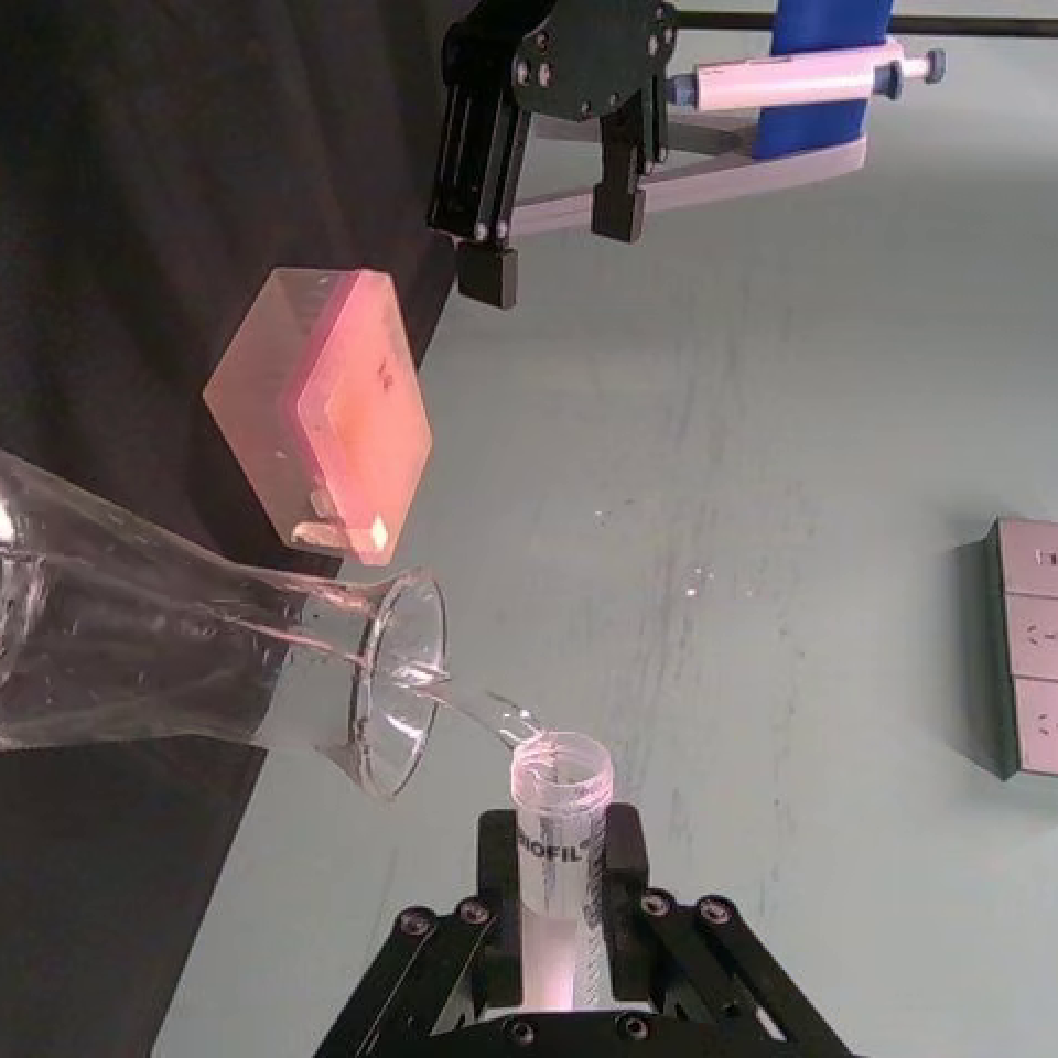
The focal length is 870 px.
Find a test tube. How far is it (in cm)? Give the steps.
Position in the image: (563, 776)
Edges: (521, 870), (600, 870)
Apparent size = 600 - 521 = 79 px
True size ~ 1.4 cm
Depth = focal length * true size / apparent size = 870 * 1.4 / 79 = 15.4 cm
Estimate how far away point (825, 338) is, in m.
1.024
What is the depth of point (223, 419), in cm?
35.6
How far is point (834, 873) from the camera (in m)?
0.709
